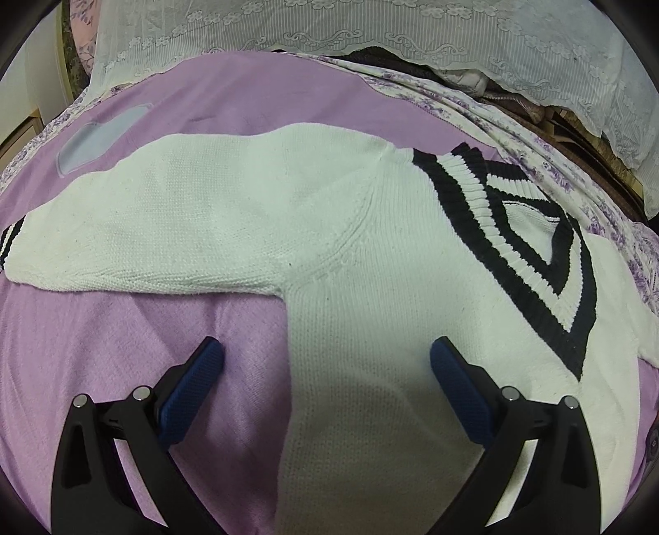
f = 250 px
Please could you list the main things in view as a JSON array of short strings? ["white sweater with black stripes", "plain purple cloth", "white cloth with purple floral print", "white lace-patterned fabric", "black gripper fingers with blue pads"]
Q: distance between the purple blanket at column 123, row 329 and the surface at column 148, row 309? I'd say 17 millimeters.
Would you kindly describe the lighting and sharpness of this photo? The lighting is soft and fairly even, and the fabric textures look reasonably clear.
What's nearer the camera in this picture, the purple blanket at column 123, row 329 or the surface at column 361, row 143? Pretty sure it's the purple blanket at column 123, row 329.
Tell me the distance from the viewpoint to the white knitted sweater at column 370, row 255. I'd say 122 millimeters.
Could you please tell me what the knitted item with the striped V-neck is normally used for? Wearing to keep warm
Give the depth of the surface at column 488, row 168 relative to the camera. About 200 millimeters.
